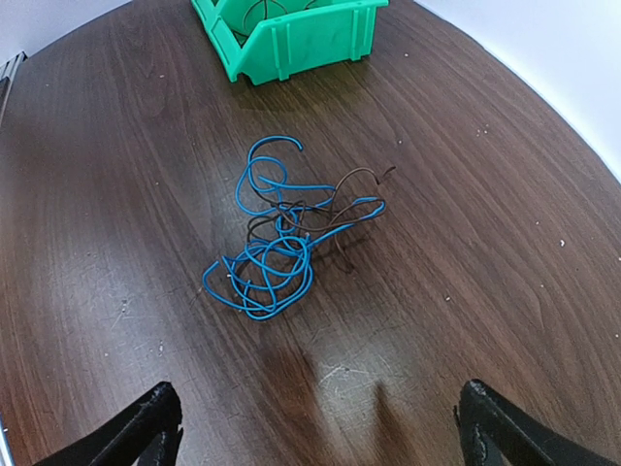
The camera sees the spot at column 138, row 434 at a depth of seven centimetres.
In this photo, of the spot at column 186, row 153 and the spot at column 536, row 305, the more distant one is the spot at column 186, row 153.
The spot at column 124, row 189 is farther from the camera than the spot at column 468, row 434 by nineteen centimetres.
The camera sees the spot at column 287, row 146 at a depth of twenty-nine centimetres.
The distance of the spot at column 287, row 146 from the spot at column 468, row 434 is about twenty-six centimetres.
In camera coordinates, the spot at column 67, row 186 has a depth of twenty-eight centimetres.
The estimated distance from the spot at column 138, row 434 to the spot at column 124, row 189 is twenty-six centimetres.
